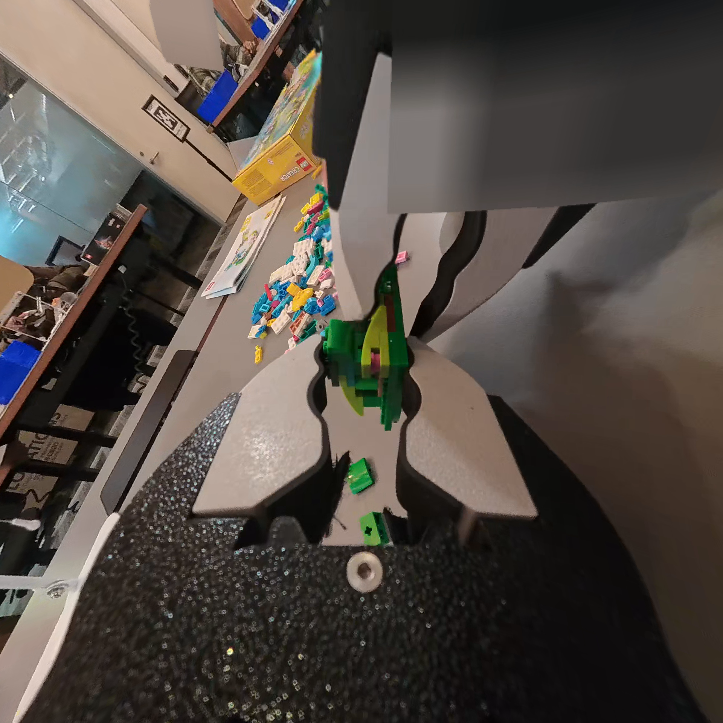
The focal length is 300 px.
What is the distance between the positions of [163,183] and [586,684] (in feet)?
14.943

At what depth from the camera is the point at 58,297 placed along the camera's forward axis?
1456mm

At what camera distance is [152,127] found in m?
3.325

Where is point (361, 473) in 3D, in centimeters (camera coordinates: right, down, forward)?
(0.0, 6.9, 18.7)

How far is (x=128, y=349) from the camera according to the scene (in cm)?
147.4

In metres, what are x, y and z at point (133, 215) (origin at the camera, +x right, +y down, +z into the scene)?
(-1.052, -0.670, 1.397)

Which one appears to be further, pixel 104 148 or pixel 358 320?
pixel 104 148

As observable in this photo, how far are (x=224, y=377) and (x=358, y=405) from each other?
0.289 metres

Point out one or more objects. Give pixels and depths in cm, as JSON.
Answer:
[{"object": "desk", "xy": [219, 352], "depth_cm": 42.4}, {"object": "yellow box", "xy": [279, 156], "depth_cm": 48.6}, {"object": "booklet", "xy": [244, 250], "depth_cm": 52.6}, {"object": "green lego model", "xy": [371, 363], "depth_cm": 10.8}]

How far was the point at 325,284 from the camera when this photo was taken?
31.0 centimetres

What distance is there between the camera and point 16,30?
8.481ft

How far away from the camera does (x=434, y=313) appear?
12.8 cm

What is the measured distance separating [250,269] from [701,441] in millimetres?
511

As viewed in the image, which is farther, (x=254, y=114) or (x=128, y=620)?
(x=254, y=114)

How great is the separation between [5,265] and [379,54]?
69.45 inches

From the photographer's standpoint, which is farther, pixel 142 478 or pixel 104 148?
pixel 104 148

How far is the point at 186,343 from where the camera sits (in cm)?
52.9

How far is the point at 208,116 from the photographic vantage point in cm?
219.6
